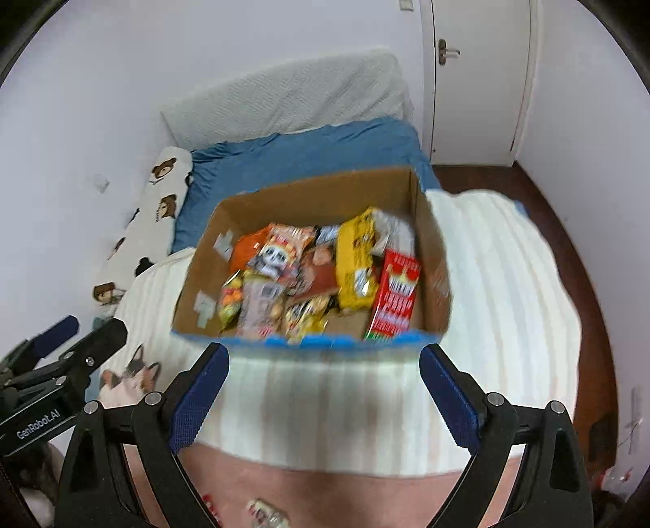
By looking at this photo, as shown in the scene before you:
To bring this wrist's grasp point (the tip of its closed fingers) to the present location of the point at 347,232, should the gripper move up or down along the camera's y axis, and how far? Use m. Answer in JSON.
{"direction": "up", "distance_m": 0.104}

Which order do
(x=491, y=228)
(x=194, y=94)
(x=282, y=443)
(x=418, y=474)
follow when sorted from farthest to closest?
(x=194, y=94) → (x=491, y=228) → (x=282, y=443) → (x=418, y=474)

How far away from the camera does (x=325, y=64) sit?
3.526ft

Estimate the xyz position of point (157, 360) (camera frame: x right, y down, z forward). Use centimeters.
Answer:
(-30.7, 15.7, 37.2)

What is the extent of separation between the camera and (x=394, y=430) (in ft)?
0.863

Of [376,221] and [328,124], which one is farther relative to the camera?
[328,124]

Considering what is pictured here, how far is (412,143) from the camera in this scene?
111.7 cm

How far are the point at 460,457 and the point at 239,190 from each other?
1.313 m

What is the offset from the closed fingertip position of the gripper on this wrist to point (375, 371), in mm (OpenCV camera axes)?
(69, 90, 180)

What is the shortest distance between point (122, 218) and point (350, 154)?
1.261 m

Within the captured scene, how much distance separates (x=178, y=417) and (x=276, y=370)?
300mm

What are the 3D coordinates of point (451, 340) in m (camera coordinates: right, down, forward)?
(0.171, 0.086, 0.292)

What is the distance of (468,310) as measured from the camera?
303 mm

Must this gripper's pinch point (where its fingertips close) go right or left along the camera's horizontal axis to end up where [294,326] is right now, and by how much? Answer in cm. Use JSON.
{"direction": "left", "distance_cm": 3.9}

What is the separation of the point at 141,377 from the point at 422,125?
200.2 centimetres

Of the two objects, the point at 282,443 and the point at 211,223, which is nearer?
the point at 282,443

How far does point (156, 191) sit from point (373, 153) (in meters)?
1.193

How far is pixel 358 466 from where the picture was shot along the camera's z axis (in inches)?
9.95

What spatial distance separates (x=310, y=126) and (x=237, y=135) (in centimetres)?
50.0

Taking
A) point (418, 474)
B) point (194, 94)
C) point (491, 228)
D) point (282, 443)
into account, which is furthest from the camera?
point (194, 94)

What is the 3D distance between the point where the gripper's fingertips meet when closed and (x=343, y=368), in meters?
0.214

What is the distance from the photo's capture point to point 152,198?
1.113 meters

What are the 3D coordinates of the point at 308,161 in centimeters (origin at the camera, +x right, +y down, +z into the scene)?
(-6.9, -57.7, 118.4)

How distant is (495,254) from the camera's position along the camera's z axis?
32.8cm

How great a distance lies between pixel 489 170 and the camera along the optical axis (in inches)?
64.51

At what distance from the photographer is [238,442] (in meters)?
0.297

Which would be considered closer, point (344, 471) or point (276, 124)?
point (344, 471)
